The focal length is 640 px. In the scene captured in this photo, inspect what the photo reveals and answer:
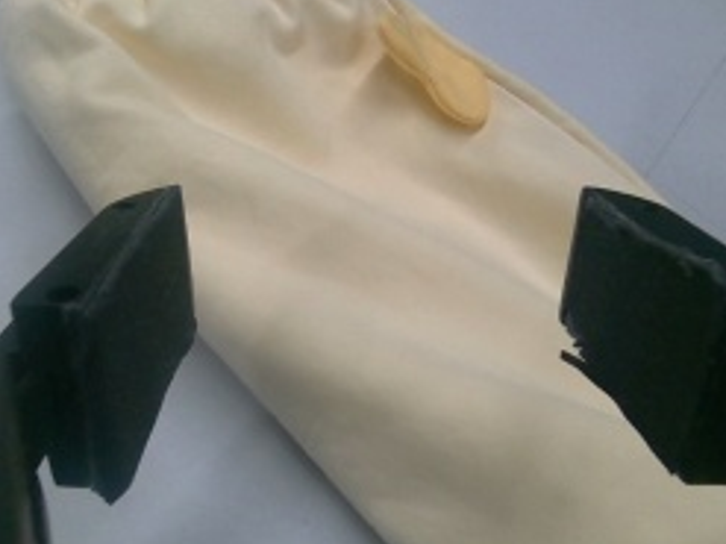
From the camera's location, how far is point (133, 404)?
0.084 meters

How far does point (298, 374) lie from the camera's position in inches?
6.22

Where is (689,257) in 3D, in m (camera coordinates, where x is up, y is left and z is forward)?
(0.002, -0.042, 0.084)

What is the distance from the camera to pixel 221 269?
16.4cm

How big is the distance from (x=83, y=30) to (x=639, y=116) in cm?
24.7

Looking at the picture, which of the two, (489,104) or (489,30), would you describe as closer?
(489,104)

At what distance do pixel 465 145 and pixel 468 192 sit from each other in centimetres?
1.6

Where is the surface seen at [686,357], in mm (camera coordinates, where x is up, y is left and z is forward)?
(-11, -42, 83)

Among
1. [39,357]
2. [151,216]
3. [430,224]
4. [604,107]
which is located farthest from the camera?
[604,107]

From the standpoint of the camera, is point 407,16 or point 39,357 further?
point 407,16

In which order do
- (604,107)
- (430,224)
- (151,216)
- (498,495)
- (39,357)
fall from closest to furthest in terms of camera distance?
(39,357), (151,216), (498,495), (430,224), (604,107)

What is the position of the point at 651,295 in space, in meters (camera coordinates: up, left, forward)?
(-0.003, -0.040, 0.090)

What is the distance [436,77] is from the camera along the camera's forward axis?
21.5 cm

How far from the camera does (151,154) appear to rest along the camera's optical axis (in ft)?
0.554

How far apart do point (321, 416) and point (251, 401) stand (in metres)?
0.028

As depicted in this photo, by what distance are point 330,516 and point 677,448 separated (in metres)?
0.103

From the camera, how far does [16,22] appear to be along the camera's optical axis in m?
0.172

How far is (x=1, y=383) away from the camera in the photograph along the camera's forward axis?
0.219 ft

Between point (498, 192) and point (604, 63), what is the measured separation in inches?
5.96

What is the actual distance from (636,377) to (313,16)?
0.158 m

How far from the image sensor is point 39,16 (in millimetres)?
171

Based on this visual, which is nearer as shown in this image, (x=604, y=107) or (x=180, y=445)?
(x=180, y=445)

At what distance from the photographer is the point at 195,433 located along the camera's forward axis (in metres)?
0.167
